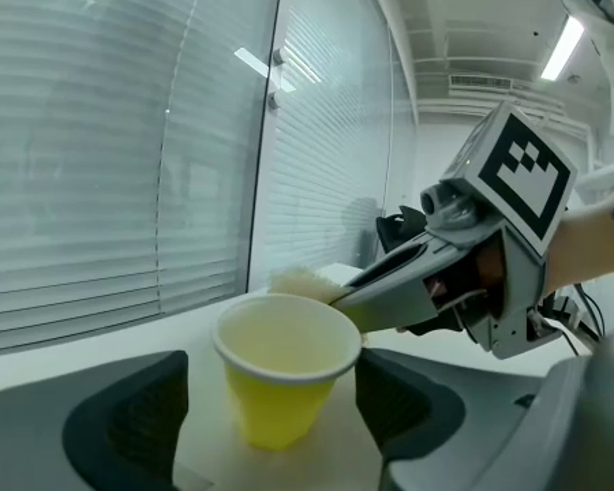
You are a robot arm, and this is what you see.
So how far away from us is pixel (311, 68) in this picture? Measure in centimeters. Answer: ~40.4 centimeters.
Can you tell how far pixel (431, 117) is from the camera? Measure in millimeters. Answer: ~2633 millimeters.
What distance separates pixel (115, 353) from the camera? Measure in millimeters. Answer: ~115 millimeters.
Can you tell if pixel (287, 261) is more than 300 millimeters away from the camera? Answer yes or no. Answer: Yes.
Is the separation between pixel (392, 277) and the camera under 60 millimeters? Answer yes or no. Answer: No.
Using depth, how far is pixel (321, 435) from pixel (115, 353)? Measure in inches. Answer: ~6.9 inches.
